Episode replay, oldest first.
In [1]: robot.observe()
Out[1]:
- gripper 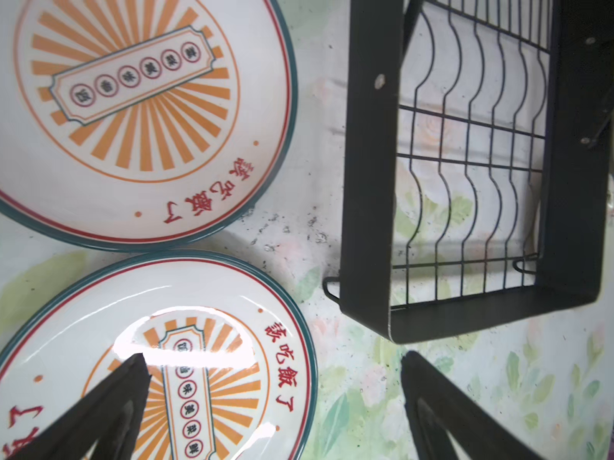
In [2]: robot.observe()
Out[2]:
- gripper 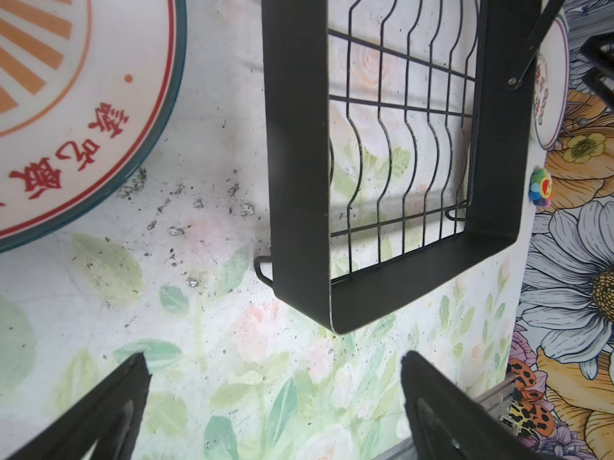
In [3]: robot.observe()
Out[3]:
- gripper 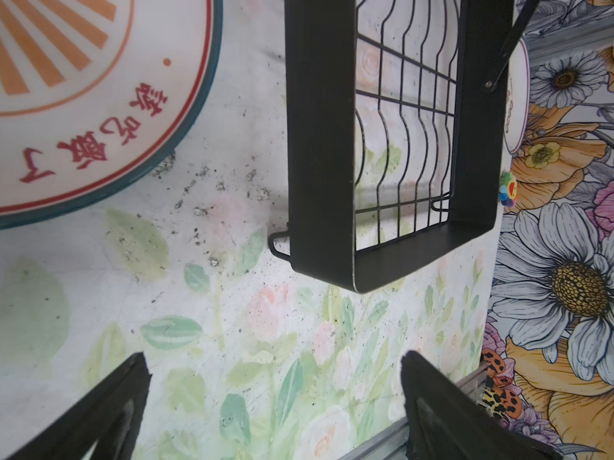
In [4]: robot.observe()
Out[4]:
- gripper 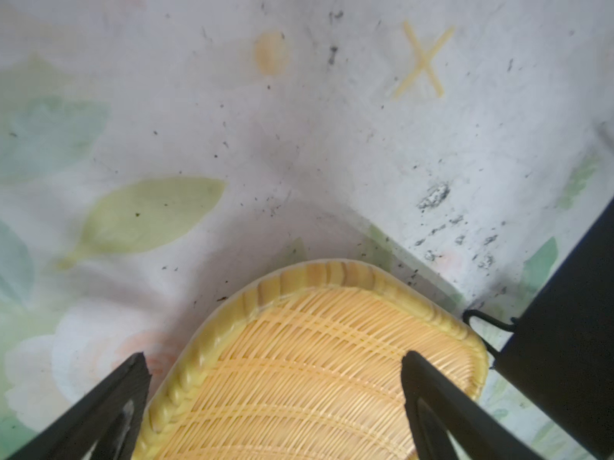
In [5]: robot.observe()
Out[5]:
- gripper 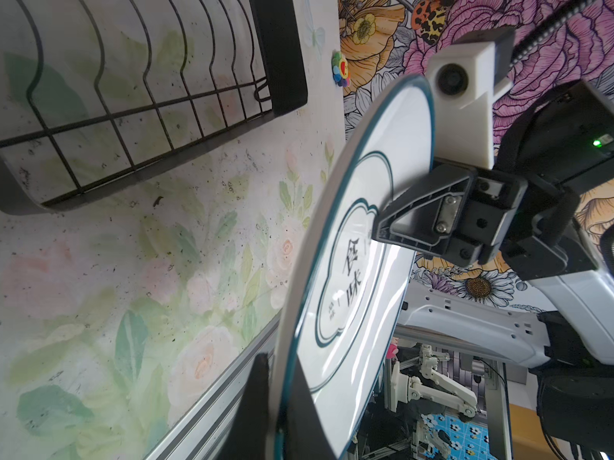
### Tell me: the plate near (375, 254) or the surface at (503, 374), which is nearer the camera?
the plate near (375, 254)

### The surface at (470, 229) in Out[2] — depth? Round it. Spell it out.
thirteen inches

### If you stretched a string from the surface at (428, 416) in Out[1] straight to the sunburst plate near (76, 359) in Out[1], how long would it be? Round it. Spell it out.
eight inches

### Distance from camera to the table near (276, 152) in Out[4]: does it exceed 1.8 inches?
yes

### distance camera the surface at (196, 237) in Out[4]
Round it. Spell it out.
four inches

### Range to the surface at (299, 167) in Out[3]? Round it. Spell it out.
six inches

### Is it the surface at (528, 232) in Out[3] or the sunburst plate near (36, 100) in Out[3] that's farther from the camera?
the surface at (528, 232) in Out[3]

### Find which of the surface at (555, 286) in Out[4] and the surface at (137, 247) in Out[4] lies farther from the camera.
the surface at (555, 286) in Out[4]

